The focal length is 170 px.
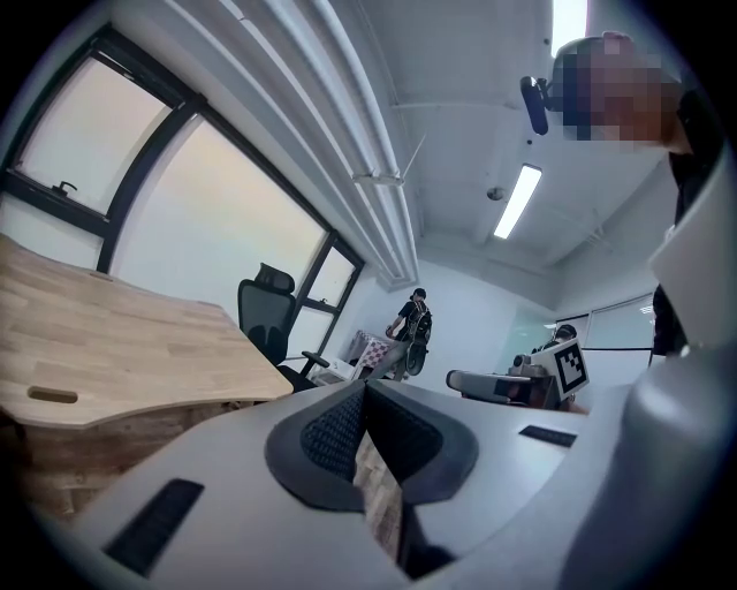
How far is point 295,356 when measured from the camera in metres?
2.125

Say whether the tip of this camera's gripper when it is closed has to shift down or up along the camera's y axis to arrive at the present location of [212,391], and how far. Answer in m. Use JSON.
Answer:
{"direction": "down", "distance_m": 0.203}

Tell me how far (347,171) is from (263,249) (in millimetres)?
897

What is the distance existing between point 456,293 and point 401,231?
1.960 metres

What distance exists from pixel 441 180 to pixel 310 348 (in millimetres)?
3079

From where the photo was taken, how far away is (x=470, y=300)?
2884 mm

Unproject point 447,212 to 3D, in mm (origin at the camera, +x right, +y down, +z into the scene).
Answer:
(1475, -1481, 2743)

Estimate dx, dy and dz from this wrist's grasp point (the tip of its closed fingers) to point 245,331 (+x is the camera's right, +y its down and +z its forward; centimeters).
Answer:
(-73.5, 16.4, 83.4)

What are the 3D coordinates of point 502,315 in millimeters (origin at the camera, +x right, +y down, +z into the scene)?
(2481, 342, 2632)

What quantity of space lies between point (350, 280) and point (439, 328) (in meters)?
1.789

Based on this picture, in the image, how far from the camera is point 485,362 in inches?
100.63

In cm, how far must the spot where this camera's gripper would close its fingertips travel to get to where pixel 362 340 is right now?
274.3

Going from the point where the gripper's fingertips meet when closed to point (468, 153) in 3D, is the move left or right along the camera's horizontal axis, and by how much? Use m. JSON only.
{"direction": "right", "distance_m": 1.216}

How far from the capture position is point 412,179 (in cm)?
221.9

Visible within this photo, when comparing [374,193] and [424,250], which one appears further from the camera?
[424,250]

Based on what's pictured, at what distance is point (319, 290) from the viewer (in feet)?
6.871

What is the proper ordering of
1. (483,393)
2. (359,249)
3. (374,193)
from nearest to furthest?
(483,393)
(374,193)
(359,249)

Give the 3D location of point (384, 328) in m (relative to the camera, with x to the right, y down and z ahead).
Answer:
(0.378, 0.625, 3.247)

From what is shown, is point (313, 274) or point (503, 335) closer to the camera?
point (313, 274)

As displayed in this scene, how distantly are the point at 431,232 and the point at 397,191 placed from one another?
2.614 m

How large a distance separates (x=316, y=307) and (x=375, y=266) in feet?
3.571

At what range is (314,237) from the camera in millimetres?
1730

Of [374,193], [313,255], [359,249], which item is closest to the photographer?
[374,193]

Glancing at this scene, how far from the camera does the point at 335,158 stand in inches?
40.86

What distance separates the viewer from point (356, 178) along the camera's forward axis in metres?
1.157

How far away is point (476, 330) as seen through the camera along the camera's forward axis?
2738 millimetres

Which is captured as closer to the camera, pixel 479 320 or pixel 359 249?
pixel 359 249
